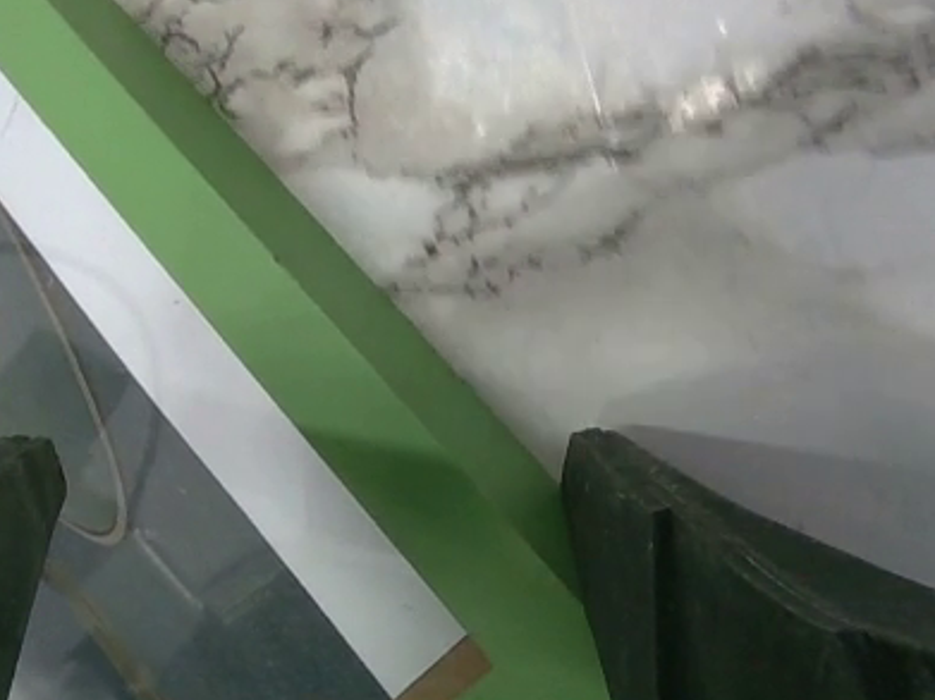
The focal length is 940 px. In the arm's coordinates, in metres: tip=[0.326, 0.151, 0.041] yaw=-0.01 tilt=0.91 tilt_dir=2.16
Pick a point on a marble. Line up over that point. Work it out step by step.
Marble: pixel (680, 68)
Going straight down, the gripper lands at: (357, 438)
Offset right in the image ~ 0.047 m
Offset up in the image ~ 0.059 m
Image right, in the arm's axes = (cos(yaw), sin(yaw)) = (cos(-0.01), sin(-0.01)) = (1.000, -0.010)
Image up, in the arm's axes = (-sin(yaw), cos(yaw)) = (0.010, 1.000)
Move = offset right * image right + offset up * image up = 0.047 * (1.000, -0.010) + 0.059 * (0.010, 1.000) = (0.048, 0.059) m
Goal = tip + move = (0.326, 0.151) + (0.048, 0.059) = (0.374, 0.210) m
Distance to move = sqrt(0.048**2 + 0.059**2) = 0.076 m
Lined up to begin with (within 0.02 m)? 0.076 >= 0.02, so no
